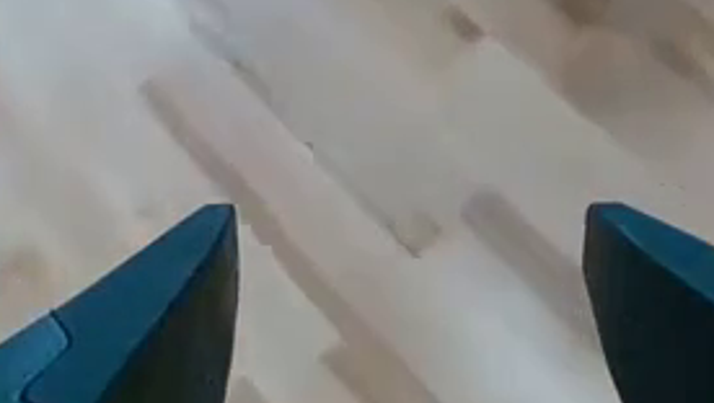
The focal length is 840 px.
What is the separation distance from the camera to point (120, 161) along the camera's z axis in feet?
1.323

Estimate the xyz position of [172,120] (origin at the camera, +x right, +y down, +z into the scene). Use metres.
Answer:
(-0.087, -0.039, 0.395)

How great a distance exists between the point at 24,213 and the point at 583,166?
0.884ft

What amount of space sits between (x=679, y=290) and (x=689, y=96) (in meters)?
0.255

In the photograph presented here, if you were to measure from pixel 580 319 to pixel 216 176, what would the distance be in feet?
0.555

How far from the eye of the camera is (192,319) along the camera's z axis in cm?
8.4

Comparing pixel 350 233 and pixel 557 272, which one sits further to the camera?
pixel 350 233

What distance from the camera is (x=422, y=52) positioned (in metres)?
0.355

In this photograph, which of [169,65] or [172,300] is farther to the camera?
[169,65]

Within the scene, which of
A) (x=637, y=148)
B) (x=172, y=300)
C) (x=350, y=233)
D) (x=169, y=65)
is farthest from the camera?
(x=169, y=65)

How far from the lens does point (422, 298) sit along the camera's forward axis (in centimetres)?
34.6

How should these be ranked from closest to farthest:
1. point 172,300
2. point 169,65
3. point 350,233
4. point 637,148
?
point 172,300 → point 637,148 → point 350,233 → point 169,65

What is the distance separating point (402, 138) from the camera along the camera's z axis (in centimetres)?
35.5

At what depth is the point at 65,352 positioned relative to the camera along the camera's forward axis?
69 millimetres

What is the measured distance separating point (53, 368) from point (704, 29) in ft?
1.000

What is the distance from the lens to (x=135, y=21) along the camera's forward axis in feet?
1.338

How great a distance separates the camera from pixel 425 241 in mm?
347

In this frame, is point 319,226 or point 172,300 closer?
point 172,300

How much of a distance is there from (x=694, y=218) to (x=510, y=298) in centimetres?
7.5

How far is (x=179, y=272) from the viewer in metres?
0.085

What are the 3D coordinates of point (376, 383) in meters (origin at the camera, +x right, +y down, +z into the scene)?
(0.008, 0.072, 0.349)

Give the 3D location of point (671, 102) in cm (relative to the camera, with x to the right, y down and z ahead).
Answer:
(11.9, -3.8, 31.8)
